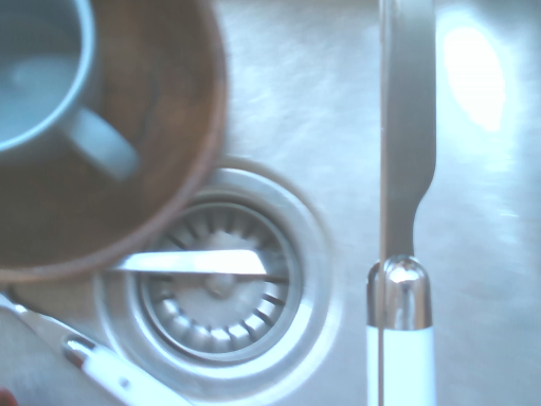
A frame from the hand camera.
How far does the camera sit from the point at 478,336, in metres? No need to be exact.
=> ~0.30 m.
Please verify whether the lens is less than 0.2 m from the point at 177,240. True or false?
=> False.
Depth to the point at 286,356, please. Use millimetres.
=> ~295 mm.
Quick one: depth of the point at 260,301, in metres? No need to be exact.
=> ~0.30 m.
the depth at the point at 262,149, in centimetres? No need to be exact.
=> ~30 cm.
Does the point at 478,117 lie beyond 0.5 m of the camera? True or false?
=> False.
